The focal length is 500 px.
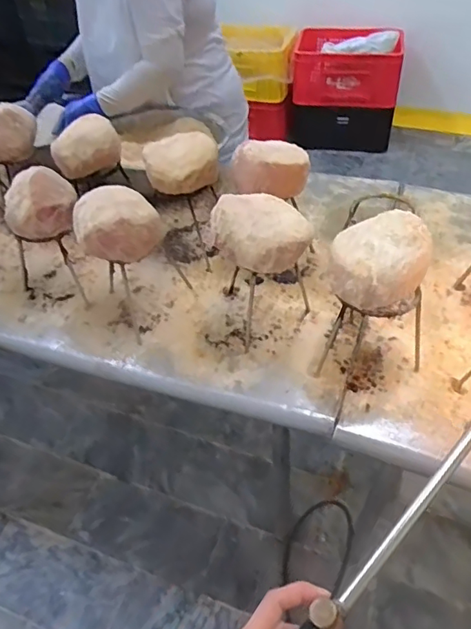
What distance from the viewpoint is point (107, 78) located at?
4.506 ft

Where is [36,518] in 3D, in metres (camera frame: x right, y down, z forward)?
(-0.603, 0.616, 1.525)

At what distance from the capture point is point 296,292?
93.5 centimetres

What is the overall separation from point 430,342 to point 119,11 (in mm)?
1099

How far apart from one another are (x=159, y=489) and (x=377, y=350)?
975mm

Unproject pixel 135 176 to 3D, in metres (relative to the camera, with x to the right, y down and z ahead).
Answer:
(-0.220, -0.305, 1.114)

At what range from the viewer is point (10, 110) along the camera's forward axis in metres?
1.079

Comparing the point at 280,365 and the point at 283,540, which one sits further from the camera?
the point at 283,540

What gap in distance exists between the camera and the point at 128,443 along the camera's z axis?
5.775ft

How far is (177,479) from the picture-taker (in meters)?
1.517

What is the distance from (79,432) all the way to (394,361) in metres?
1.217

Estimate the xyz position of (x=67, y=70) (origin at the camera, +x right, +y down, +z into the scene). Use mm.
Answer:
(-489, -710, 1464)

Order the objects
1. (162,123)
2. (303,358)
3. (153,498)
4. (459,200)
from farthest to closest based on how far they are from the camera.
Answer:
(153,498) > (162,123) > (459,200) > (303,358)

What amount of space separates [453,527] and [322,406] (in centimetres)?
88.1

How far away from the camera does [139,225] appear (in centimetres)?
76.6

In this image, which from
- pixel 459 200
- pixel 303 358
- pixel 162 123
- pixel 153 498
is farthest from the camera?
pixel 153 498

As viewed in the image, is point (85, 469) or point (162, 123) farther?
point (85, 469)

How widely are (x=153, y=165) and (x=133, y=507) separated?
1.037 metres

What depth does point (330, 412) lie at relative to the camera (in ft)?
2.462

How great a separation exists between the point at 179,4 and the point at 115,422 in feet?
4.058

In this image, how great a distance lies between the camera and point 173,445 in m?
1.580

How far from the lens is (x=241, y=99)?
4.786ft

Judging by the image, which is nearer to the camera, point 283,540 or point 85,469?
point 283,540
